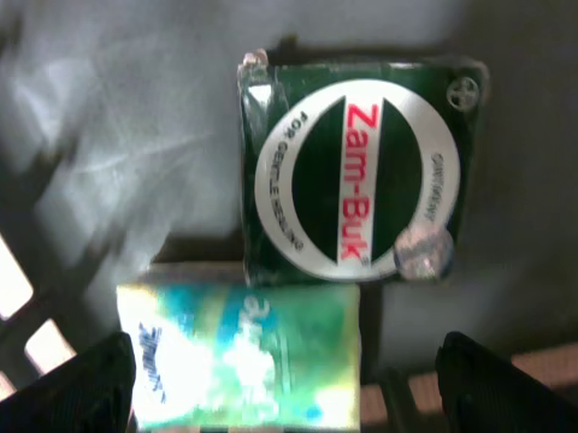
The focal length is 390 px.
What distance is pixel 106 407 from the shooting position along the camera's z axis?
0.271 feet

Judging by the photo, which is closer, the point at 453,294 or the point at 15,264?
the point at 15,264

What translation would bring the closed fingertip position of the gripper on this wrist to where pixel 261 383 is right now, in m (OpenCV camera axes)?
(-0.005, 0.013, 0.016)

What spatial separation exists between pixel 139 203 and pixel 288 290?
0.059 metres

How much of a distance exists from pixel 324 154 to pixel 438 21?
0.052 m

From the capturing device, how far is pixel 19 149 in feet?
0.395

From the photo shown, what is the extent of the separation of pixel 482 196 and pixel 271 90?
0.079m

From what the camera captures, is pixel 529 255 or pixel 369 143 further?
pixel 529 255

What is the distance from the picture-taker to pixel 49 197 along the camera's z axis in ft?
0.415

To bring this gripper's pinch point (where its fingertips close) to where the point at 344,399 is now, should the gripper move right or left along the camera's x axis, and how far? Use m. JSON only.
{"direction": "right", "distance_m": 0.019}

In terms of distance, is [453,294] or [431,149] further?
[453,294]

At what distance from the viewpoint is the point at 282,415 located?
0.368 feet

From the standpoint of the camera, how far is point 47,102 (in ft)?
0.384

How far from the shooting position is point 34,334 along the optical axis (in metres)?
0.120

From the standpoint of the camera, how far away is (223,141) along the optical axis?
0.123 m

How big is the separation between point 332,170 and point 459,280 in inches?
2.79

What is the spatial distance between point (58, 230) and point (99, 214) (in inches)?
0.57

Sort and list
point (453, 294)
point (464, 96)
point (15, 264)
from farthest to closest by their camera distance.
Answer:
point (453, 294)
point (15, 264)
point (464, 96)

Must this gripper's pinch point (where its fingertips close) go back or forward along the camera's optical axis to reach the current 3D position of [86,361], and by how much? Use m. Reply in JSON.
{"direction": "back", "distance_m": 0.020}

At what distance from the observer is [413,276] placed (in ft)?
0.378

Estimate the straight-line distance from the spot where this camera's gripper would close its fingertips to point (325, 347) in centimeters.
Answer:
2.2

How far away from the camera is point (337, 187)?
0.345ft

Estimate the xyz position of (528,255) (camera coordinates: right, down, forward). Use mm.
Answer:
(83, 14, 136)

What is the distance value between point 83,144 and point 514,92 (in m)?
0.134

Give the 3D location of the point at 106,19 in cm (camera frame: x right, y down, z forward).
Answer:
(-5.1, -5.5, 10.9)

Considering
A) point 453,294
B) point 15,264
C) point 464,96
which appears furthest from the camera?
point 453,294

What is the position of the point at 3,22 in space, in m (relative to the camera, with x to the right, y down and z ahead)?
(-0.081, -0.055, 0.108)
